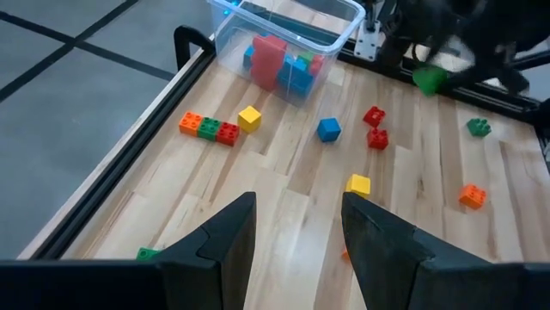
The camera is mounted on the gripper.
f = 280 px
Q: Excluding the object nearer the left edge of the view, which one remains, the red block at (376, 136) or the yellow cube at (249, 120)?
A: The red block.
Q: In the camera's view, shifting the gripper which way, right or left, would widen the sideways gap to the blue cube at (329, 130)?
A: Left.
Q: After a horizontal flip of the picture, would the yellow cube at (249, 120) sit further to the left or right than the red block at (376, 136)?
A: Right.
